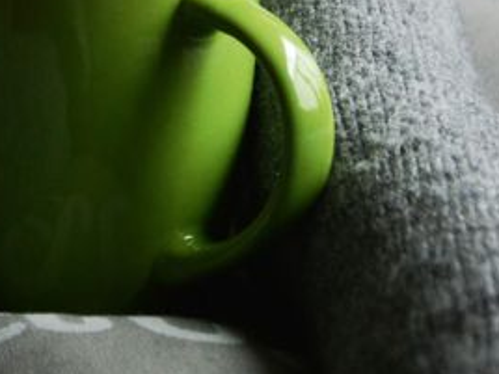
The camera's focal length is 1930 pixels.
Tell me the width of the mug handle in the real world.
approximately 4.2 centimetres

how far away is the green mug at (x=94, y=77) from the camera in this shot
approximately 44.4 centimetres

what's the real distance the mug handle at (x=296, y=127) to the green mug at (x=94, y=77)
approximately 4.8 centimetres

depth of the mug handle
approximately 44.1 centimetres

